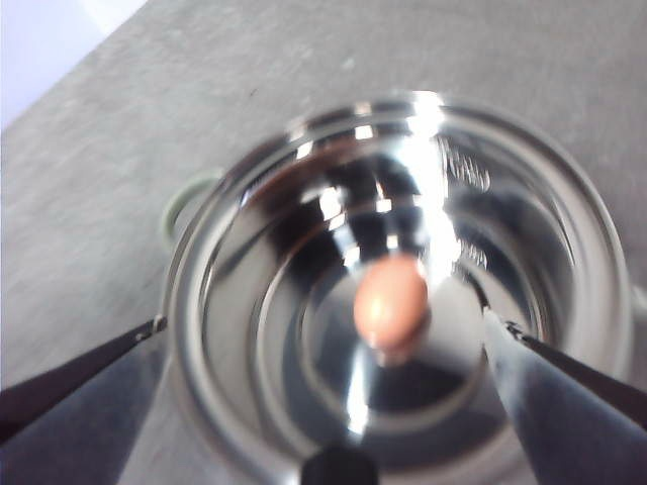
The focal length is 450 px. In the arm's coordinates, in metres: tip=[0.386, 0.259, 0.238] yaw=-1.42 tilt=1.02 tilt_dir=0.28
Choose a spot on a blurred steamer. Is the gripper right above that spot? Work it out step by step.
Blurred steamer: at (278, 338)
Spot straight below the gripper: (397, 469)
Offset right in the image ≈ -0.074 m
Offset up in the image ≈ 0.078 m
Image right, in the arm's axes = (cos(yaw), sin(yaw)) = (cos(-1.42), sin(-1.42)) = (0.150, -0.989)
Image up, in the arm's axes = (-sin(yaw), cos(yaw)) = (0.989, 0.150)
Move = offset right × image right + offset up × image up = -0.074 × (0.150, -0.989) + 0.078 × (0.989, 0.150) = (0.066, 0.085) m
Goal = tip + move = (0.386, 0.259) + (0.066, 0.085) = (0.452, 0.344) m
Length of the move = √(0.066² + 0.085²) = 0.108 m
Lined up (within 0.02 m)? 0.108 ≥ 0.02, so no
